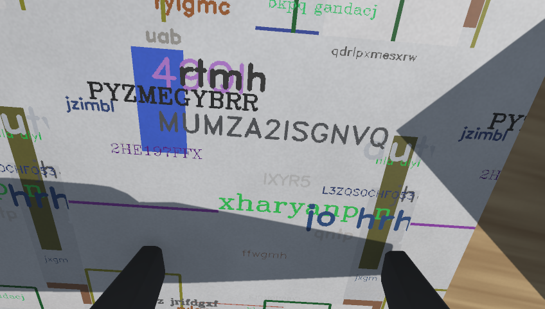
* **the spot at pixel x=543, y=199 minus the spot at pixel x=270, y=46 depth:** 21 mm.
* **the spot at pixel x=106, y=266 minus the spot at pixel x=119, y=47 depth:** 34 mm.
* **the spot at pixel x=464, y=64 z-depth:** 84 mm.
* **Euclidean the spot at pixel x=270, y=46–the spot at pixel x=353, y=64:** 20 mm.
